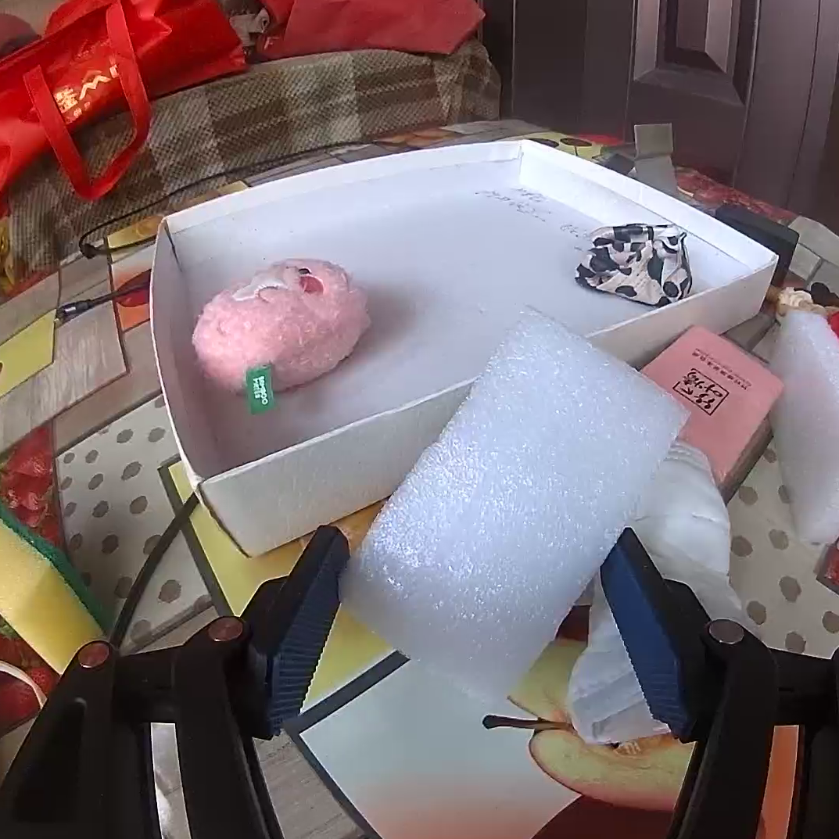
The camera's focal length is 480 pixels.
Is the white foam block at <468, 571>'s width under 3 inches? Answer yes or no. Yes.
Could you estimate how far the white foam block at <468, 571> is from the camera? 4.2 inches.
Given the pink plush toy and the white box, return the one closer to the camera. The pink plush toy.
